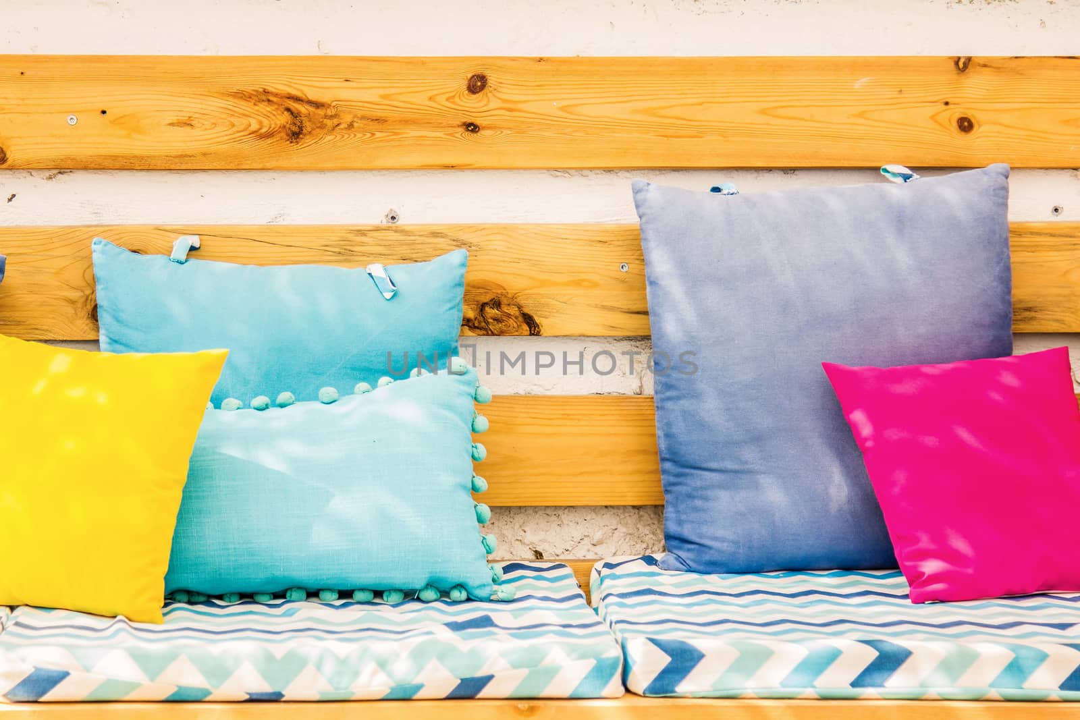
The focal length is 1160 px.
> Give me the width of the blue-gray pillow at (780, 340), please. Round it.
About 51 cm
> Measure the turquoise pillow at (281, 318) for me, longest side. Round it.
About 50 cm
> Range to the blue-gray pillow at (780, 340)? Round it.
About 160 cm
